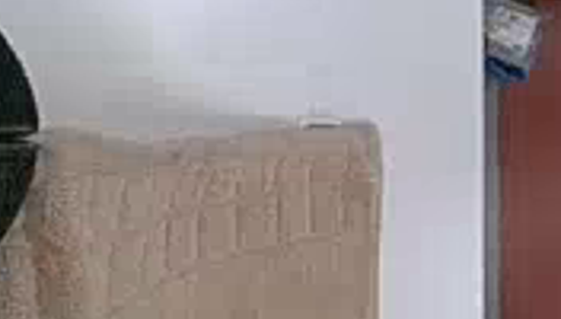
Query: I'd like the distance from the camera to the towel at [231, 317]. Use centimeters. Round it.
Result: About 37cm from the camera.
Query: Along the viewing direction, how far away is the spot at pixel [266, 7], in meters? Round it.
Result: Depth: 0.41m.
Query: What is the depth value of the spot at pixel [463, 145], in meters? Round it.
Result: 0.55m from the camera.
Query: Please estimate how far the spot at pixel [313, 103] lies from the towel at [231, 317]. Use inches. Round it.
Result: It comes to 6in.
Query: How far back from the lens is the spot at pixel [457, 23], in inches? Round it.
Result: Around 21in.
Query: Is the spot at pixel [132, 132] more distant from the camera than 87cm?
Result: No
